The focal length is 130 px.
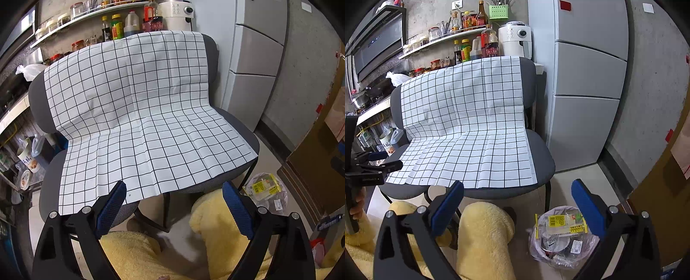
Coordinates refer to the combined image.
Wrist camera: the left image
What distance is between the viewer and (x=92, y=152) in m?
0.425

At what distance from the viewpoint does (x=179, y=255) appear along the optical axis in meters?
0.553

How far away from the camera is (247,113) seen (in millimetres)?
819

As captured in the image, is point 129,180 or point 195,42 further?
point 195,42

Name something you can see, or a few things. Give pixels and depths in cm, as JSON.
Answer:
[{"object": "white checked cloth", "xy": [140, 120], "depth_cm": 53.1}, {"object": "grey chair", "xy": [248, 138], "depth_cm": 44.3}]

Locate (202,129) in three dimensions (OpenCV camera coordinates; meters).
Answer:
(0.105, -0.063, 0.479)

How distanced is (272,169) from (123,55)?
4.001 feet

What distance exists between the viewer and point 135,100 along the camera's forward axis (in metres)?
0.492

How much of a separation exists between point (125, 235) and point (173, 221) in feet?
1.429

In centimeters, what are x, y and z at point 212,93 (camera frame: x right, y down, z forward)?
(24.8, -33.3, 76.8)

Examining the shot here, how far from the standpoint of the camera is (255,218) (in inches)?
2.50

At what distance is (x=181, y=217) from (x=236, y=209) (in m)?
0.722

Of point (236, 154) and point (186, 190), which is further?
point (236, 154)

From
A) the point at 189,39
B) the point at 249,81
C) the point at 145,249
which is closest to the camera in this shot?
the point at 145,249

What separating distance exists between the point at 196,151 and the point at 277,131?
3.289 feet

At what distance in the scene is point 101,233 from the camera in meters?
0.060

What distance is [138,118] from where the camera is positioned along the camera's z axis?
53.4 cm

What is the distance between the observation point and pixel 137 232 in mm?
358
